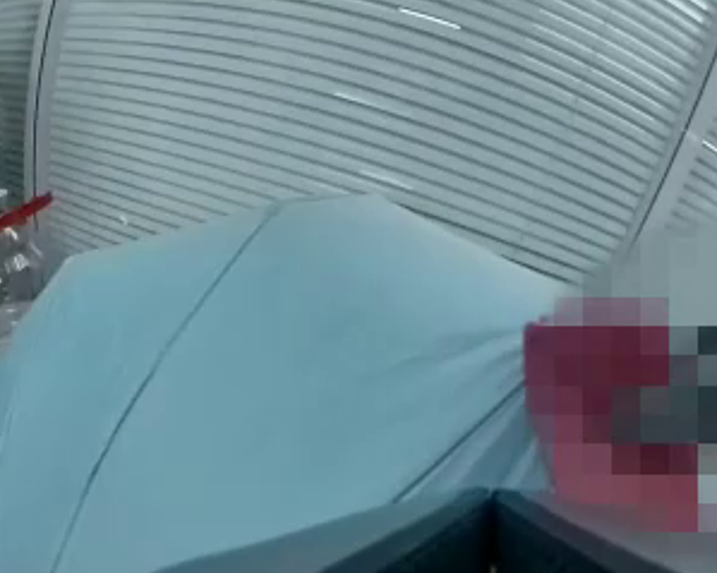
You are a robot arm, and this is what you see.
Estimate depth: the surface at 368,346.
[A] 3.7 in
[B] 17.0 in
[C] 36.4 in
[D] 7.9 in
[D] 7.9 in
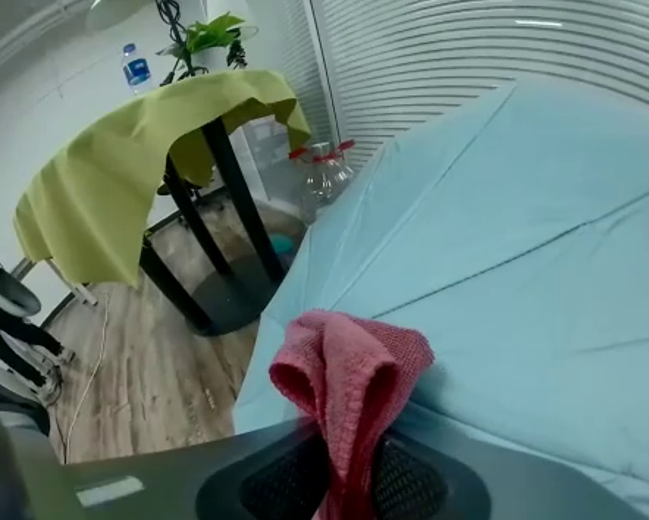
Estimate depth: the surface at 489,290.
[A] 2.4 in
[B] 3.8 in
[B] 3.8 in
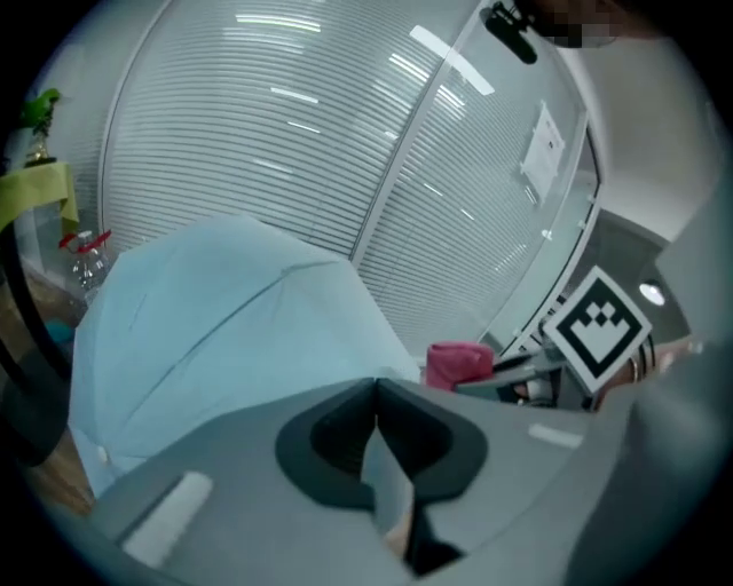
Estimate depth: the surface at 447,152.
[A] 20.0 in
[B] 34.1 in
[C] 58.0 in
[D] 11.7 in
[A] 20.0 in
